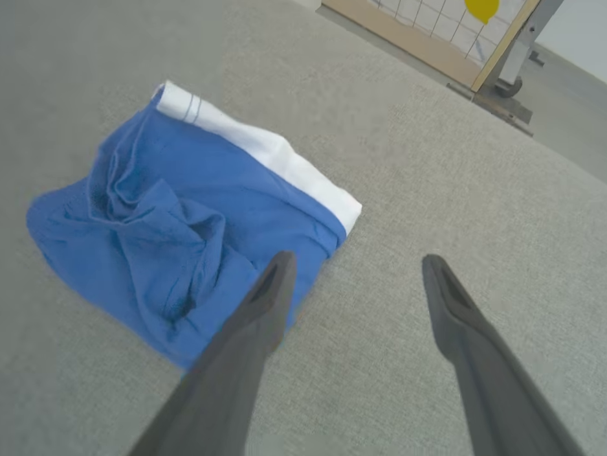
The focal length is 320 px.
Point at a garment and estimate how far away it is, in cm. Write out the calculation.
Position in the image: (160, 235)
Edge pixels: (121, 321), (259, 128)
Apparent size = sqrt((259 - 121)**2 + (321 - 128)**2) = 237 px
True size ~ 13.7 cm
Distance from the camera = focal length * true size / apparent size = 320 * 13.7 / 237 = 18.5 cm
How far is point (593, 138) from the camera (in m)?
0.85
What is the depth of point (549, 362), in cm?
23.3
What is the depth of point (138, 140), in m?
0.19
